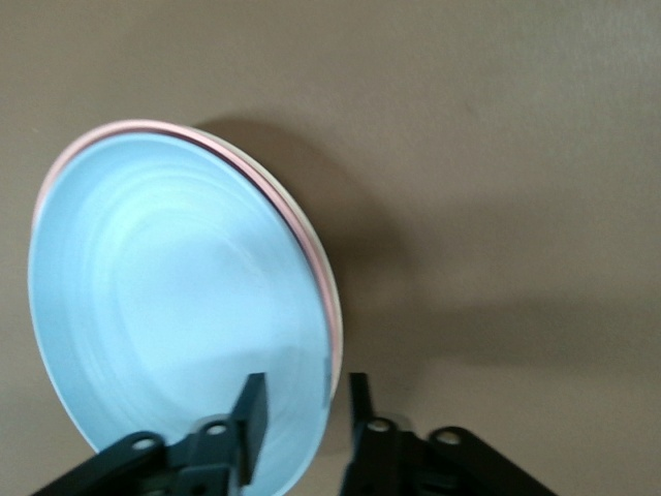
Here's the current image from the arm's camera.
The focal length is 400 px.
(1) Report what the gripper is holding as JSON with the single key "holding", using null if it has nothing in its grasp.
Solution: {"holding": null}
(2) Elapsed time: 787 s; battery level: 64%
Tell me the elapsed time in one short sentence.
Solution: The elapsed time is 787 s.
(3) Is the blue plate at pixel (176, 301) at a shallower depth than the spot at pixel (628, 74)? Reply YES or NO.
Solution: NO
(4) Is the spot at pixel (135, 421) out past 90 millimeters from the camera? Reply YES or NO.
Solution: YES
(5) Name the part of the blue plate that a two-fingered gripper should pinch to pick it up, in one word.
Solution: Rim
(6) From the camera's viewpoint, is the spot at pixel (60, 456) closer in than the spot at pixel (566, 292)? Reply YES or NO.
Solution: NO
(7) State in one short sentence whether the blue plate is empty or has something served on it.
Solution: The blue plate is empty.
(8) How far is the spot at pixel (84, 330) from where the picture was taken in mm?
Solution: 225
